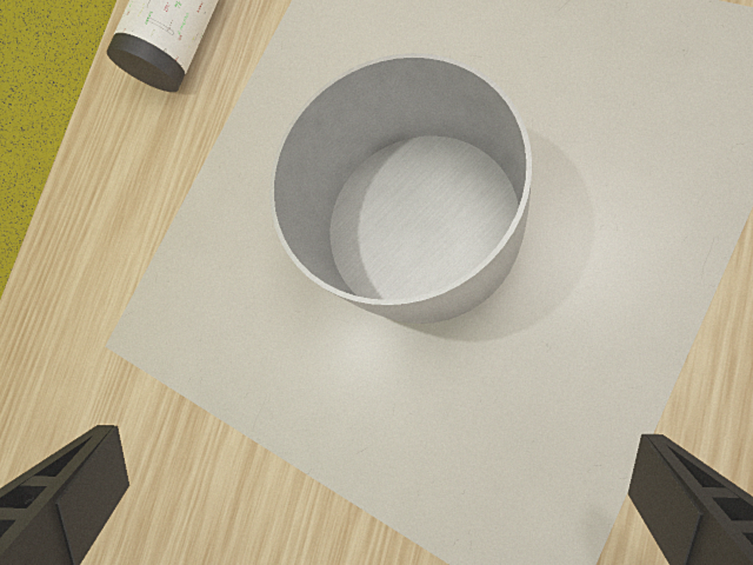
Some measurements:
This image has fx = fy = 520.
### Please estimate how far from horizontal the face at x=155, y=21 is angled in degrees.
Approx. 36°

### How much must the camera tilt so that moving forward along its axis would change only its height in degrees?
Approx. 19°

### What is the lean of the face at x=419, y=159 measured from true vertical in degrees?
Approx. 90°

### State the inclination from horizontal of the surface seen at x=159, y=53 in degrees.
Approx. 58°

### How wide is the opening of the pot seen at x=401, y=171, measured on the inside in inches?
Approx. 6 inches

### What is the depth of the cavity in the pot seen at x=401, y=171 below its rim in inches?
Approx. 4 inches

